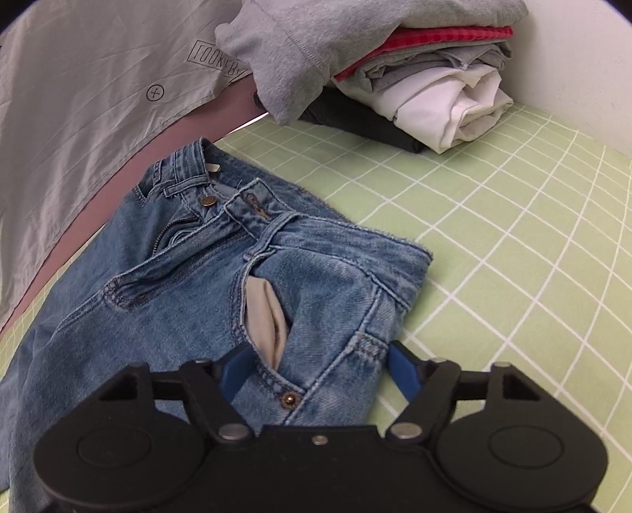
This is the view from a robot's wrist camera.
Need depth of the waistband at [237, 209] from the camera.

21.7 centimetres

The waistband at [237, 209] to the grey sweatshirt at [316, 47], how far?

14.6 centimetres

What distance is there between the point at [178, 63] and the point at [151, 75]?

4.3 centimetres

Which one is less deep in the scene, the grey sweatshirt at [316, 47] or the point at [442, 184]?

the grey sweatshirt at [316, 47]

Looking at this photo, what's the depth of the point at [553, 209]?

19.1 centimetres

Which has the larger distance to the camera, the point at [525, 328] or the point at [151, 75]?

the point at [151, 75]

